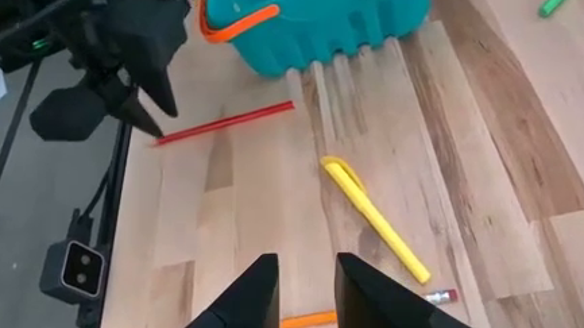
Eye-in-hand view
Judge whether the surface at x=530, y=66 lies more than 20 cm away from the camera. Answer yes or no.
Yes

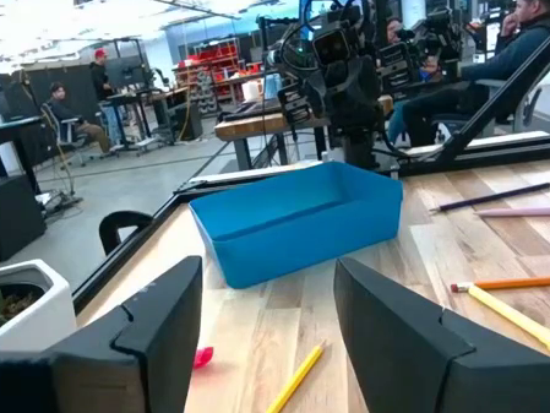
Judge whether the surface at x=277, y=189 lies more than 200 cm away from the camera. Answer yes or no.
No

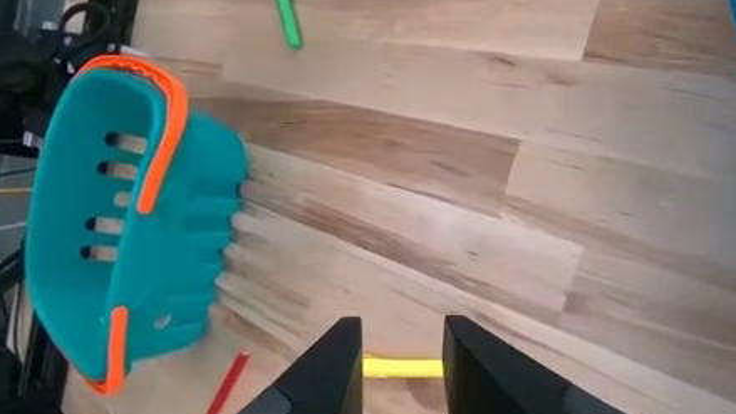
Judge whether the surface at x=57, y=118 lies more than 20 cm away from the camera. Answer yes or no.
Yes

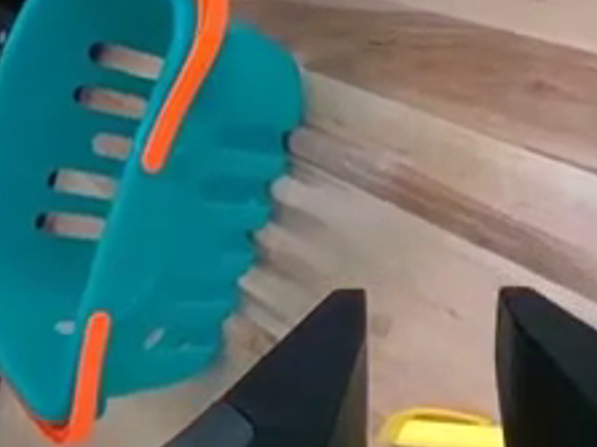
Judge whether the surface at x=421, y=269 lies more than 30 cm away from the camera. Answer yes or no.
Yes

